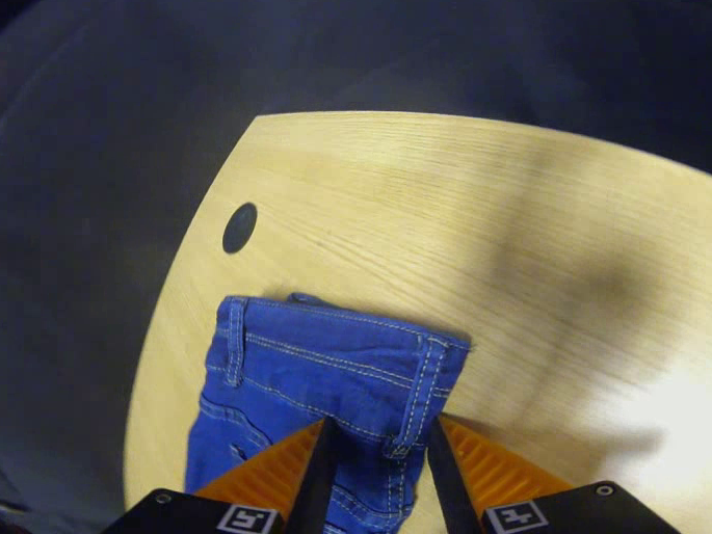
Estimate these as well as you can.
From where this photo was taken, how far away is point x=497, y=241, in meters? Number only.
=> 0.166
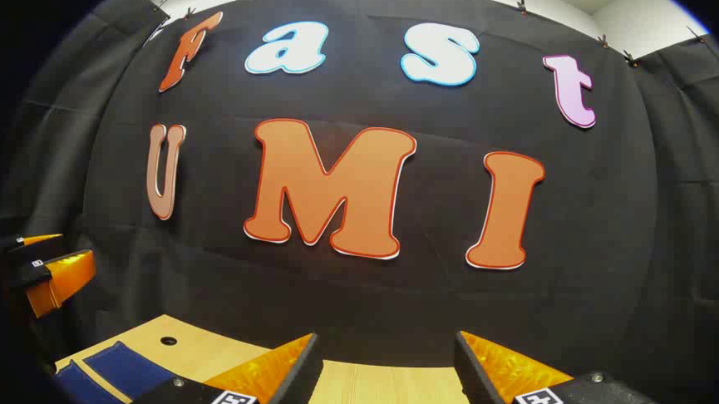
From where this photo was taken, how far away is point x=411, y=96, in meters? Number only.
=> 0.576
